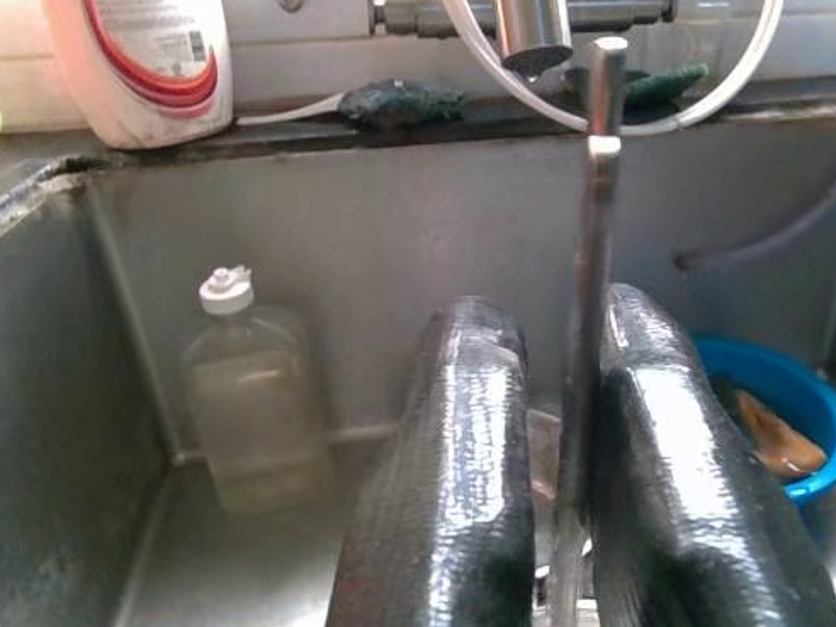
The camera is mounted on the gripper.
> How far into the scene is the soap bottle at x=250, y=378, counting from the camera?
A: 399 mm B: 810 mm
A
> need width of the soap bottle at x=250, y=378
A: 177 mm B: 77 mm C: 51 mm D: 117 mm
B
